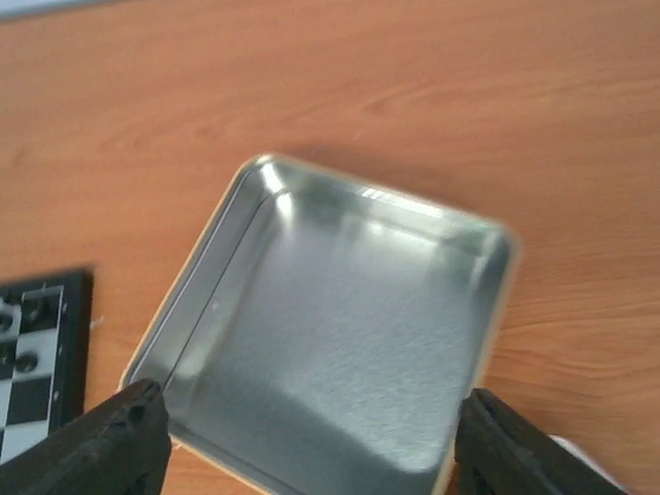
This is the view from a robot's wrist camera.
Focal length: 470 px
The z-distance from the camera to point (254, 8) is 17.6in.
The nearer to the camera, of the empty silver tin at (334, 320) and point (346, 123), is the empty silver tin at (334, 320).
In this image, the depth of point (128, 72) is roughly 17.4in.
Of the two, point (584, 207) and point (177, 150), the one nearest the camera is point (584, 207).
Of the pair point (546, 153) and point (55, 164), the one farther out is point (55, 164).
